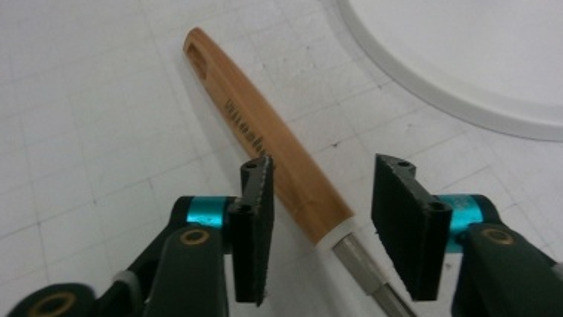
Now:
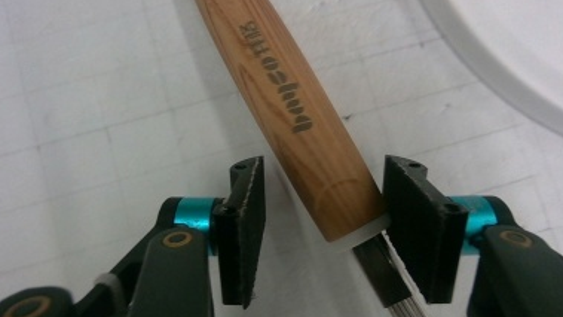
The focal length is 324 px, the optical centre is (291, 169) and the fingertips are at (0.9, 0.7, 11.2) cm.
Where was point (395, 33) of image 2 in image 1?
[359, 82]
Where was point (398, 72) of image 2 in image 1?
[367, 107]
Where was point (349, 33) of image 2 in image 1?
[325, 87]
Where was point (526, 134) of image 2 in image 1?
[475, 137]
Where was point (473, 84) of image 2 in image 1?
[424, 107]
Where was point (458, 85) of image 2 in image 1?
[413, 110]
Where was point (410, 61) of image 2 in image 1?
[374, 99]
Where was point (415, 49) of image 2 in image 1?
[375, 91]
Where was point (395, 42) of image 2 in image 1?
[360, 88]
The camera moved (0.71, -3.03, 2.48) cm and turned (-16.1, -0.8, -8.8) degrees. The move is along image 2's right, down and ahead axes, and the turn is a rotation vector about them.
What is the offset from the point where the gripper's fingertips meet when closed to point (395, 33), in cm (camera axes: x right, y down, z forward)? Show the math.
Match in image 1: (359, 82)
Lens distortion: small
Without the rotation = (359, 82) rotated by (16.1, 0.8, 8.8) degrees = (394, -13)
Disparity in y = -13 - 33 = -46 px
Pixels from centre = -13 - 169 = -182 px
Depth = (focal length * move down - pixels from centre * move ahead) / disparity = (324 * (-3.03) - (-182) * 2.48) / (-46) = (-981.72 - (-451.36)) / (-46) = -530.36 / (-46) = 11.5 cm
Right of the camera = (x - centre x) * depth / focal length = (395 - 291) * 11.5 / 324 = 3.7 cm
Down from the camera = (y - centre y) * depth / focal length = (33 - 169) * 11.5 / 324 = -4.8 cm
From the fingertips = (right, down, depth) - fingertips = (3.7, -4.8, 11.5) - (0.9, 0.7, 11.2) = (2.8, -5.5, 0.3) cm
Would the fingertips close on that exact spot? no
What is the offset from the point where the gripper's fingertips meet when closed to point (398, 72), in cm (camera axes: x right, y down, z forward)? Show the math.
Match in image 1: (367, 107)
Lens distortion: small
Without the rotation = (367, 107) rotated by (16.1, 0.8, 8.8) degrees = (396, 19)
Disparity in y = 19 - 72 = -53 px
Pixels from centre = 19 - 169 = -150 px
Depth = (focal length * move down - pixels from centre * move ahead) / disparity = (324 * (-3.03) - (-150) * 2.48) / (-53) = (-981.72 - (-372)) / (-53) = -609.72 / (-53) = 11.5 cm
Right of the camera = (x - centre x) * depth / focal length = (398 - 291) * 11.5 / 324 = 3.8 cm
Down from the camera = (y - centre y) * depth / focal length = (72 - 169) * 11.5 / 324 = -3.4 cm
From the fingertips = (right, down, depth) - fingertips = (3.8, -3.4, 11.5) - (0.9, 0.7, 11.2) = (2.9, -4.1, 0.3) cm
Would the fingertips close on that exact spot? no
